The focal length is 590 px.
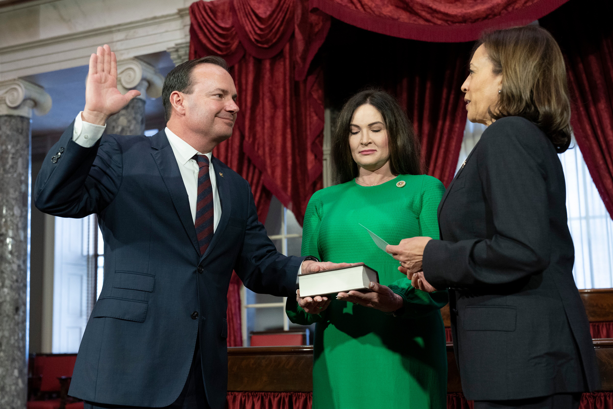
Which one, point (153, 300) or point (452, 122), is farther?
point (452, 122)

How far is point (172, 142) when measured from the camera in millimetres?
2104

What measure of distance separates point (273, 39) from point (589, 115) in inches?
114

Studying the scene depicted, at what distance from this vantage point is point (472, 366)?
140 centimetres

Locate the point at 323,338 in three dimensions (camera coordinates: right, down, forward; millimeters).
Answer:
(61, 480, 2115)

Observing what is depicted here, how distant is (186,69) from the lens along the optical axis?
2.28 metres

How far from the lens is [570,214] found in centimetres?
564

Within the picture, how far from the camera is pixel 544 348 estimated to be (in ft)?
4.35

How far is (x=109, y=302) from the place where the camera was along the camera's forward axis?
1.72 meters

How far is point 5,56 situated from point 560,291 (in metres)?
6.82

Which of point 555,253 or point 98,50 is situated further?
point 98,50

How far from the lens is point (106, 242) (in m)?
1.85

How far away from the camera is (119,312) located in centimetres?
170

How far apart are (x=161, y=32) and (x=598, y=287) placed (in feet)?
16.0

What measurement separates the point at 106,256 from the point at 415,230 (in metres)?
1.06

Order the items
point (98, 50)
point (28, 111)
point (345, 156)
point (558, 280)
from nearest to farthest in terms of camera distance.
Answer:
point (558, 280) < point (98, 50) < point (345, 156) < point (28, 111)

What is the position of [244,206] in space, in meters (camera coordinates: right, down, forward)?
(-0.23, 0.01, 2.15)

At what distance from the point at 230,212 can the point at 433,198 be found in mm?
726

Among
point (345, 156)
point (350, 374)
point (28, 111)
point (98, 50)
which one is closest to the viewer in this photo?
point (98, 50)

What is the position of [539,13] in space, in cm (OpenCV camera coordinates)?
(171, -139, 433)

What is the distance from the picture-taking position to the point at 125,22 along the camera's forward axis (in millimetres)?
6023

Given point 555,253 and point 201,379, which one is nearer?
point 555,253

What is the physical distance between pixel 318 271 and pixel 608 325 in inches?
140
